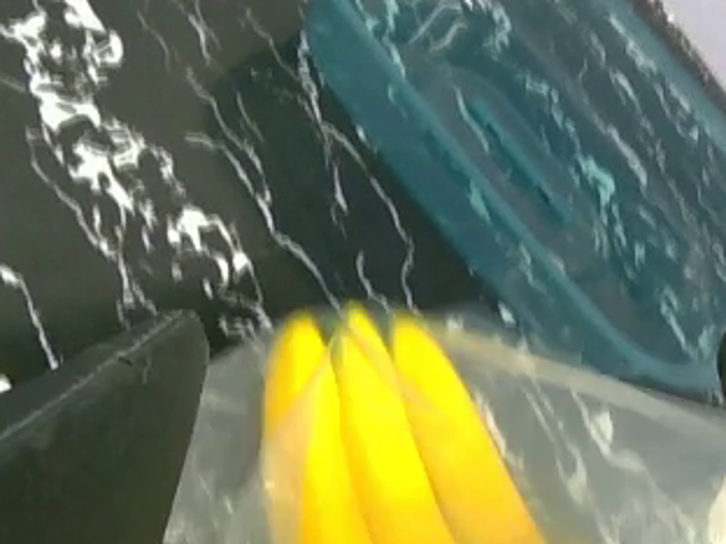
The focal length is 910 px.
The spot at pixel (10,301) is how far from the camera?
39.5 centimeters
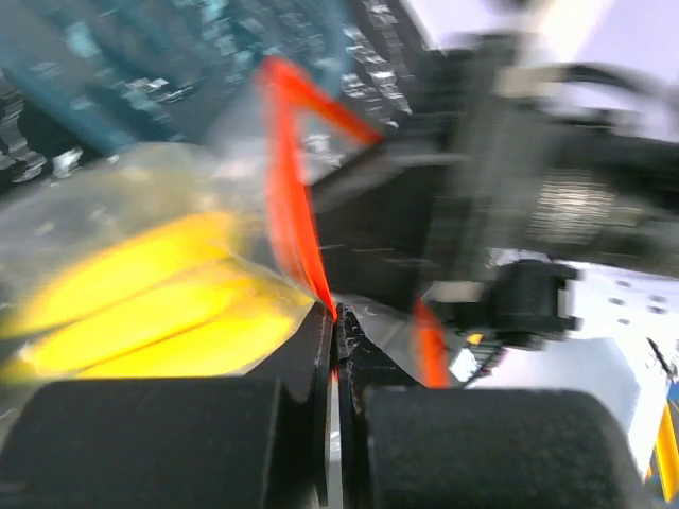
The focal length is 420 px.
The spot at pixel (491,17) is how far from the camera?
55.4 centimeters
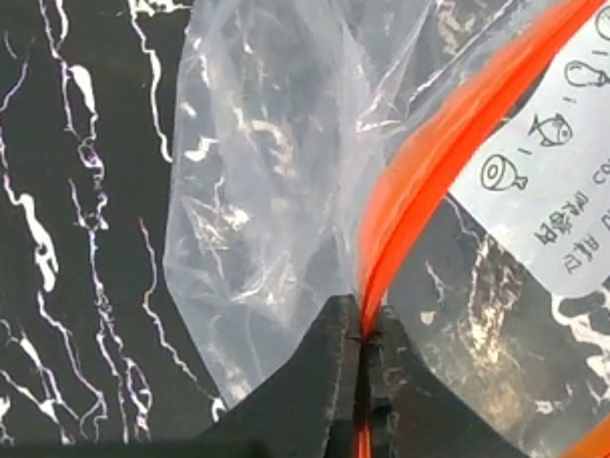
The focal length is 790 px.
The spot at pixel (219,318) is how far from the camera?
36.0 centimeters
